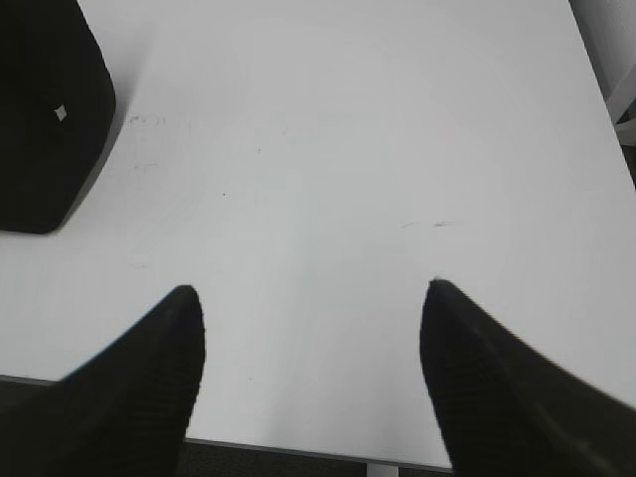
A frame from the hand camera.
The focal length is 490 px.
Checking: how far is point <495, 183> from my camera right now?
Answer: 40.6cm
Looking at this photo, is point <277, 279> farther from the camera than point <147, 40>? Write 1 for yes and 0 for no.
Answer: 0
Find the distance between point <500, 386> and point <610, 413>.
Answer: 1.6cm
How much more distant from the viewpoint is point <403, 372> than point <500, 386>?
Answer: 23.6cm
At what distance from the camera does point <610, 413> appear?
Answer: 6.9cm
